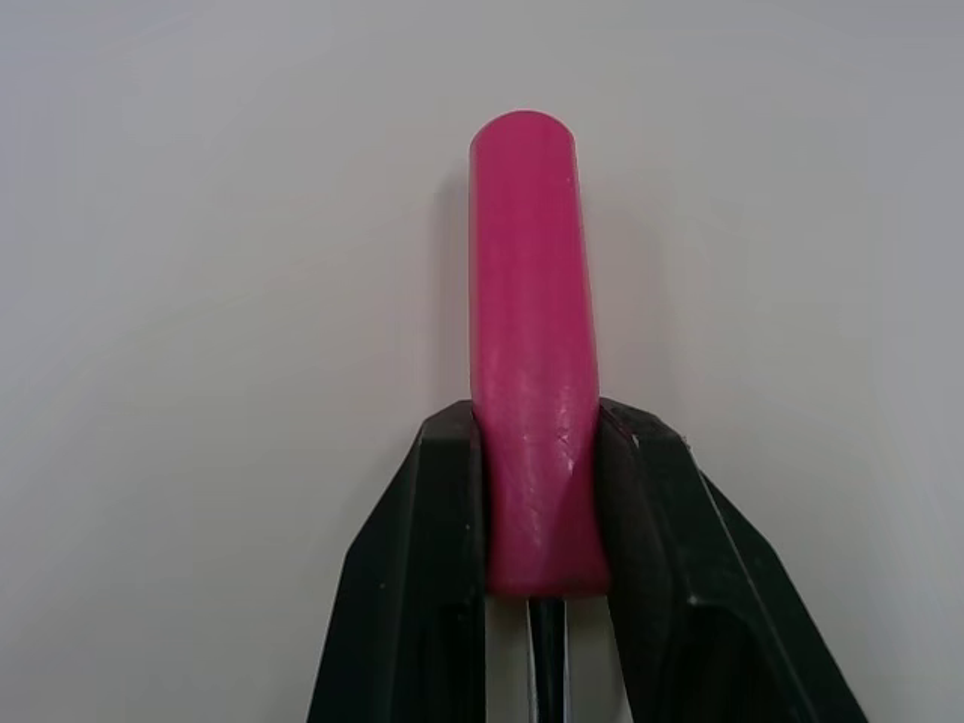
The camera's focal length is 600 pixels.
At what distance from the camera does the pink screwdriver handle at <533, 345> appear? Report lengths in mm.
90 millimetres
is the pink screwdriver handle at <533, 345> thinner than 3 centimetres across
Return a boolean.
true
